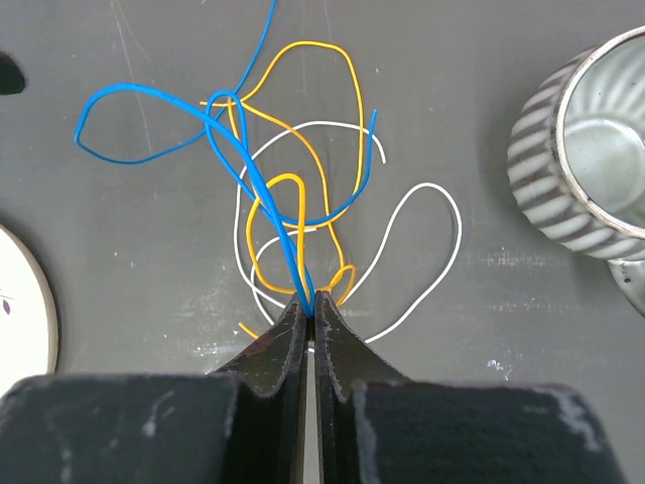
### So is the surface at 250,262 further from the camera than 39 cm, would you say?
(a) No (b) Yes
(a) No

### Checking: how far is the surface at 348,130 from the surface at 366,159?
2.3 cm.

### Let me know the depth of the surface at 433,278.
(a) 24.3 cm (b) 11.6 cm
(a) 24.3 cm

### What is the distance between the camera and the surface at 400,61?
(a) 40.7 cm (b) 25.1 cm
(b) 25.1 cm

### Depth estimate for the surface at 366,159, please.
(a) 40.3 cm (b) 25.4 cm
(b) 25.4 cm

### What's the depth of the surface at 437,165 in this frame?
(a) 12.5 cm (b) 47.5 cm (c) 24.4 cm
(c) 24.4 cm

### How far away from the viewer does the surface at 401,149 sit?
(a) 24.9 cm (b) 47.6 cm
(a) 24.9 cm

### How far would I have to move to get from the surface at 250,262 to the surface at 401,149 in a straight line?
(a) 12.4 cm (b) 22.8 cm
(a) 12.4 cm

